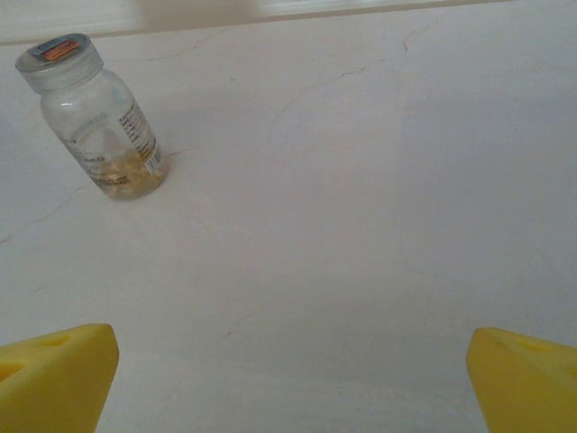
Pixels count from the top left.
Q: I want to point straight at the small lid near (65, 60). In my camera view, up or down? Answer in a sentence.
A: In the gripper's camera frame, the direction toward the small lid near (65, 60) is up.
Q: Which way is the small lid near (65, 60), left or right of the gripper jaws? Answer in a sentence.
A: To center on the small lid near (65, 60), the arm must translate left.
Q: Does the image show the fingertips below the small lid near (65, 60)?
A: Yes.
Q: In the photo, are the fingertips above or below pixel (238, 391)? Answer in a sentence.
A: The fingertips appear above pixel (238, 391) in the photo.
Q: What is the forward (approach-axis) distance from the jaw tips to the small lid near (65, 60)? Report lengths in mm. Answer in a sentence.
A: Measured along the approach axis, the fingertips are short of the small lid near (65, 60) by 125 mm.
